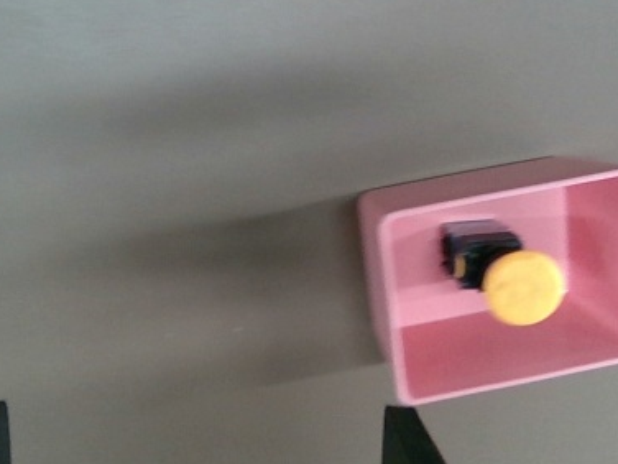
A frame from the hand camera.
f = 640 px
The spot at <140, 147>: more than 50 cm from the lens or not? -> No
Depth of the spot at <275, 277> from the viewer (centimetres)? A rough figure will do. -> About 39 cm
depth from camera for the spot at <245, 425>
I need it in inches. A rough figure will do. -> About 16 in
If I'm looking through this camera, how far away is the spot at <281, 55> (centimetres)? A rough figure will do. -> About 35 cm
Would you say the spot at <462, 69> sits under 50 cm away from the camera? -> Yes
